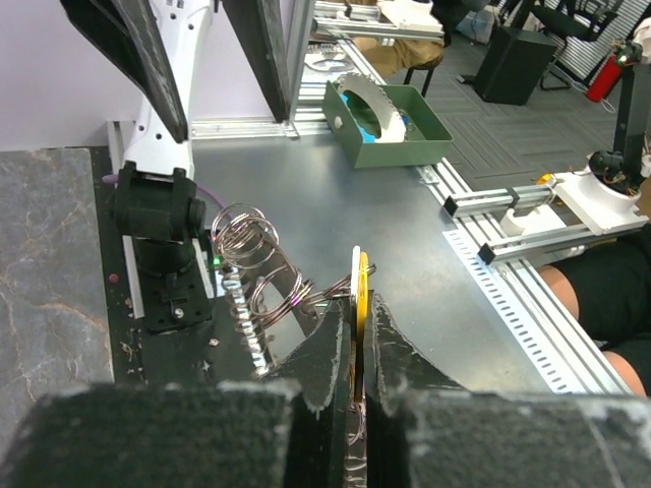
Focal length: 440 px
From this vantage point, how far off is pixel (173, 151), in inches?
Close to 18.1 inches.
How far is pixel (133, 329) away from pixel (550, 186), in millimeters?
763 millimeters
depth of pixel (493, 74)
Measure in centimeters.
Roughly 296.8 centimeters.
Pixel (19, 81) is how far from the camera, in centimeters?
Somewhere near 63.8 centimeters.
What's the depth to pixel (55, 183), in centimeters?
Somewhere near 63.0 centimeters.
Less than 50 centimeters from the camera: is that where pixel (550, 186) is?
No.
